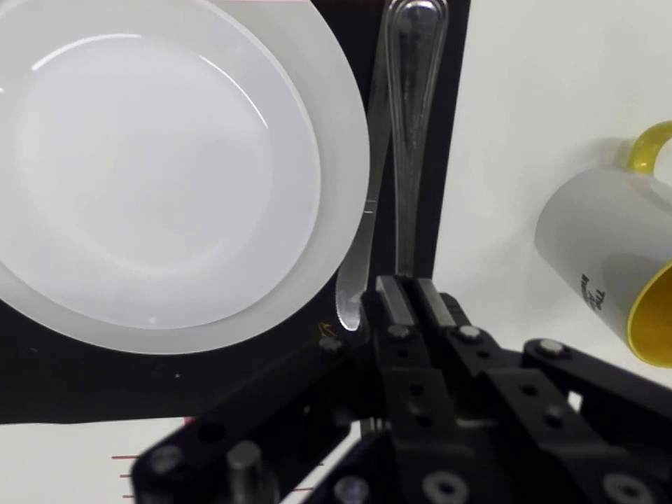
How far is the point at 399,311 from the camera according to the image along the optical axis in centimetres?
14.5

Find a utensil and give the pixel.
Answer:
(413, 105)

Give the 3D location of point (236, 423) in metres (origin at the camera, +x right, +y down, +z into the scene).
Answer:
(-0.018, 0.032, 0.094)

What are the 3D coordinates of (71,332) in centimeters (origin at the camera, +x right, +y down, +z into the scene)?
(-16.4, 5.0, 31.3)

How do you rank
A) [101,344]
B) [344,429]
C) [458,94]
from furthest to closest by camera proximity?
1. [101,344]
2. [458,94]
3. [344,429]

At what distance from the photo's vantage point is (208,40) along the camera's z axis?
24.7 centimetres

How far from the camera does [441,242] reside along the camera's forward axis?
33.9 centimetres

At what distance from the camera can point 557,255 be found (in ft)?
1.048

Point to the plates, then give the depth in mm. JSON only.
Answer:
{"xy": [152, 174], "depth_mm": 284}

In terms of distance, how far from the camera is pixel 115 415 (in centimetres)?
38.1

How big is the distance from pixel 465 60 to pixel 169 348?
0.817 feet

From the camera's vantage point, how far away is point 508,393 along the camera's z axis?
10.2 cm

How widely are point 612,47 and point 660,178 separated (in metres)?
0.095

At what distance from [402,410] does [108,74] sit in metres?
0.238

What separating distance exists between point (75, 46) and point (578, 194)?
0.945 feet

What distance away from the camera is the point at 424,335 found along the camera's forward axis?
0.137m

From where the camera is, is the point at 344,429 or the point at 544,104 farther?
the point at 544,104

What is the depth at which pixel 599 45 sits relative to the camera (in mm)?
289

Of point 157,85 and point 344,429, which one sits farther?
point 157,85
